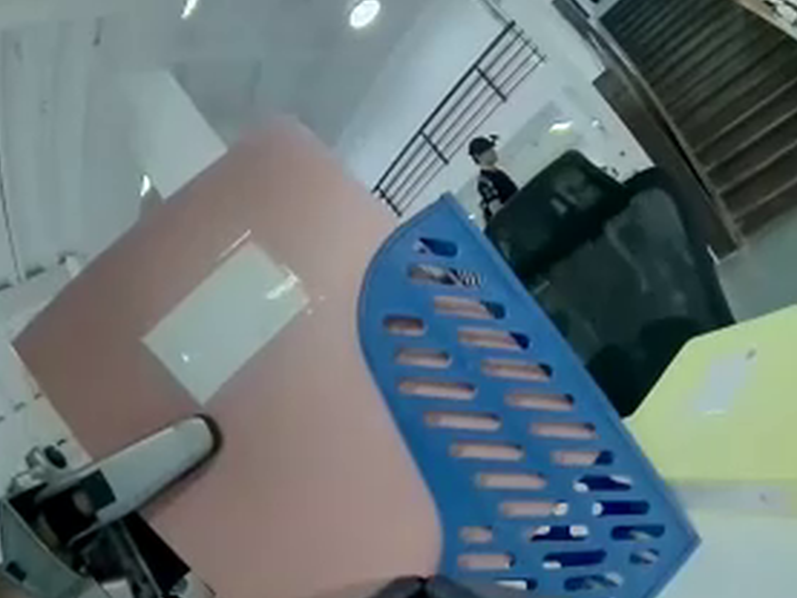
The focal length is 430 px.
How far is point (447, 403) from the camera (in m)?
0.243
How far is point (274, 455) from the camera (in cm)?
22.6
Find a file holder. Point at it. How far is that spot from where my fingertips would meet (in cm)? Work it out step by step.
Where the fingertips would meet: at (407, 554), depth: about 10.7 cm
File holder: at (522, 412), depth: about 25.2 cm
Forward = object depth - fingertip depth = 25.2 - 10.7 = 14.5 cm
Right of the fingertips: about 5.9 cm
Down from the fingertips: about -1.6 cm
Straight-line distance = sqrt(forward^2 + right^2 + down^2) = sqrt(14.5^2 + 5.9^2 + (-1.6)^2) = 15.7 cm
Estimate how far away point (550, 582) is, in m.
0.244
